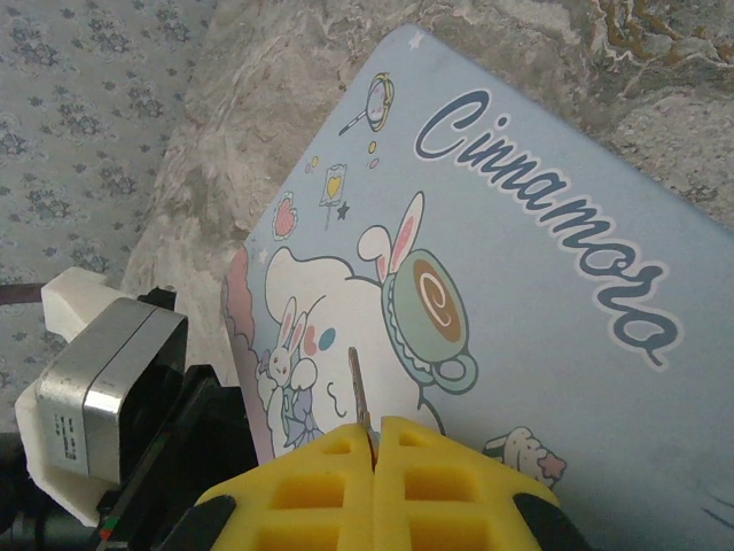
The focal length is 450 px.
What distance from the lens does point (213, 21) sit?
1.865ft

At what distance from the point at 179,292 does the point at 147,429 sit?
0.31 meters

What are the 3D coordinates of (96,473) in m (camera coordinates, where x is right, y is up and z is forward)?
(-0.076, -0.055, 0.123)

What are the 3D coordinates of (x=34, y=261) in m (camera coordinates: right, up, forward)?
(-0.417, 0.017, 0.552)

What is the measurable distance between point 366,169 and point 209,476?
0.13 metres

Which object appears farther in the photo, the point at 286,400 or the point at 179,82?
the point at 179,82

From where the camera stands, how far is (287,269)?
162 millimetres

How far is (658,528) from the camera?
0.214 ft

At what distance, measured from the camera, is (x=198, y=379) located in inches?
7.06

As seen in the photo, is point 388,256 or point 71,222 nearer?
point 388,256

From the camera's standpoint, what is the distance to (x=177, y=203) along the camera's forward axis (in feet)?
1.60

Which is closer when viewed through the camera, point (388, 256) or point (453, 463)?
point (453, 463)

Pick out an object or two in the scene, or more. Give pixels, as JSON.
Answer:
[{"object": "key", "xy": [358, 392]}]

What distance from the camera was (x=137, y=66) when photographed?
587 millimetres

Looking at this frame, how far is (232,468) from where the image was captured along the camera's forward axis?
0.572ft

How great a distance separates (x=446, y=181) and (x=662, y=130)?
90 millimetres

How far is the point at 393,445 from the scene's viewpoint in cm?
8.0

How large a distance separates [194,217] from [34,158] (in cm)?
26.5
